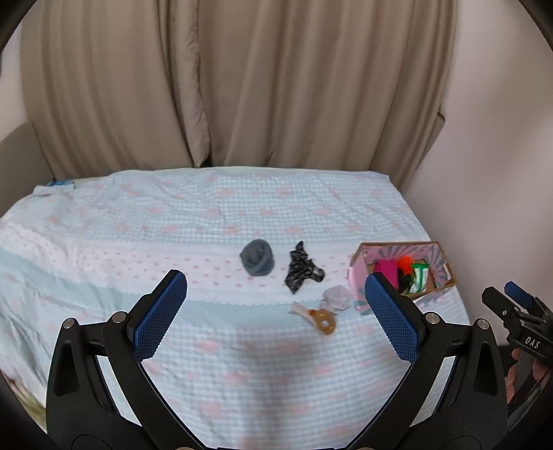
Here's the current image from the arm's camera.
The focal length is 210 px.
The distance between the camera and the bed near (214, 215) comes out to 0.73 m.
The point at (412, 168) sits 0.91 m from the camera.
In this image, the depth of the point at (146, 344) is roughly 0.06 m.
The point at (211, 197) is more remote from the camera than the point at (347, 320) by 0.28 m.
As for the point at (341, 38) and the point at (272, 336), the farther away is the point at (341, 38).
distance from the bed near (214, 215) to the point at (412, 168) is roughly 0.96 m
